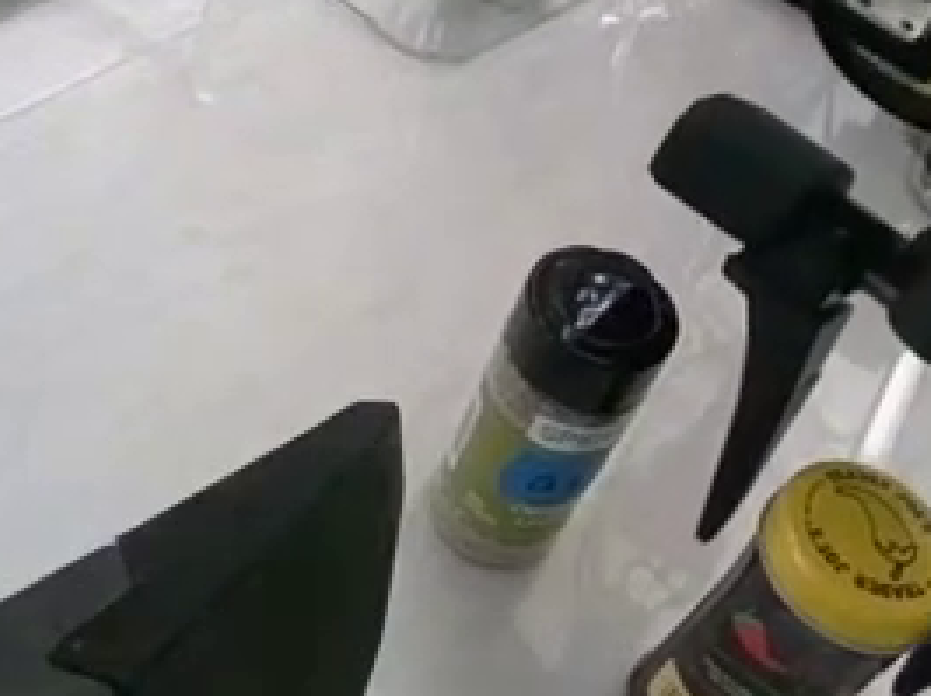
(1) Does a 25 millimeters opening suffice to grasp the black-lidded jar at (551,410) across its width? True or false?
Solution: False
